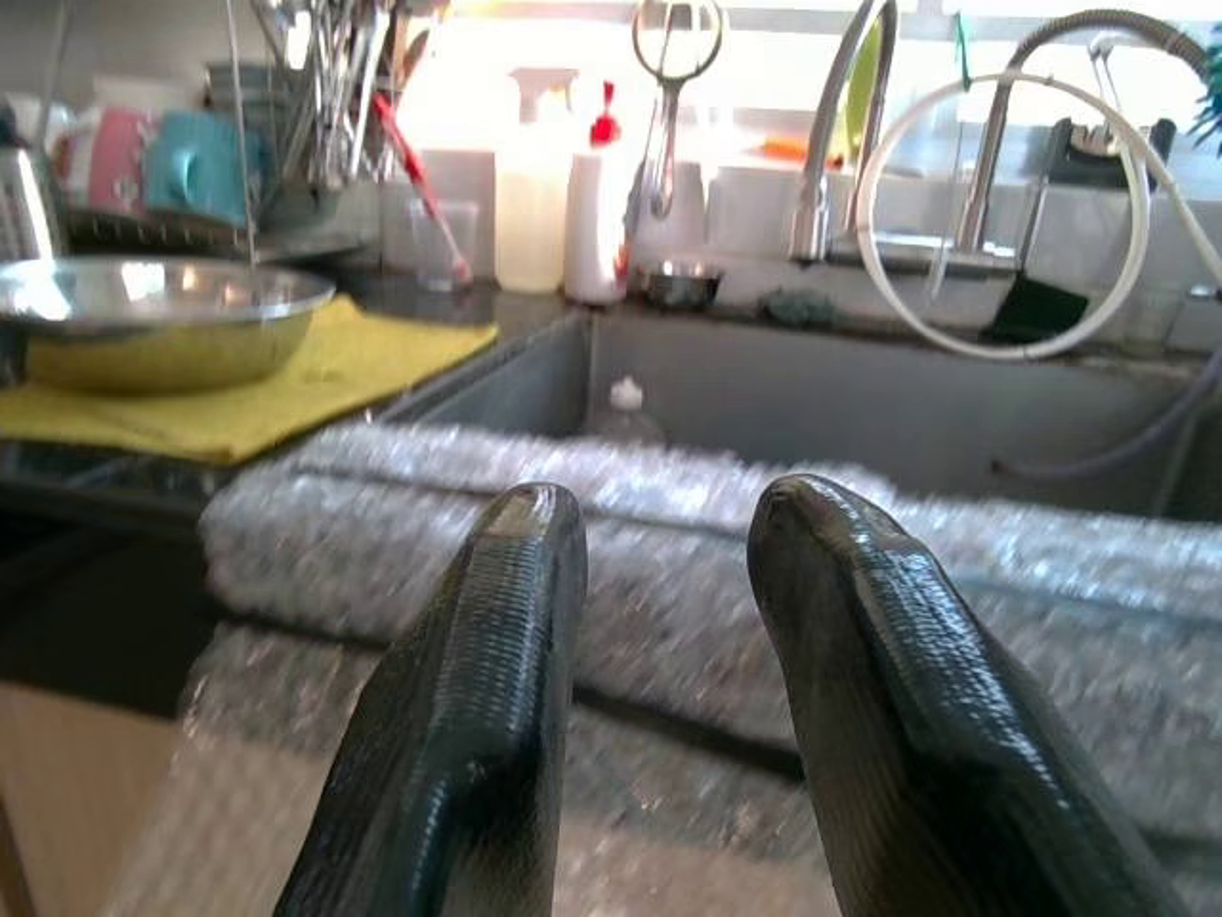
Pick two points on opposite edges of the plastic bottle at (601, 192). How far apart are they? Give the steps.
True size ≈ 5.6 cm
Edge pixels: (570, 191), (630, 194)
Size in the image = √((630 - 570)² + (194 - 191)²) = 60 px
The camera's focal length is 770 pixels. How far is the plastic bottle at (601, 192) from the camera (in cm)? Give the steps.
Distance = focal length × true size / size in the image = 770 × 5.6 / 60 = 71.9 cm
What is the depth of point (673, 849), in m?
0.218
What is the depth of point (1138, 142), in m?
0.582
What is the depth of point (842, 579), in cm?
7.3
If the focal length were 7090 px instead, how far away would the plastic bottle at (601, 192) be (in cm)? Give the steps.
Distance = focal length × true size / size in the image = 7090 × 5.6 / 60 = 661.7 cm
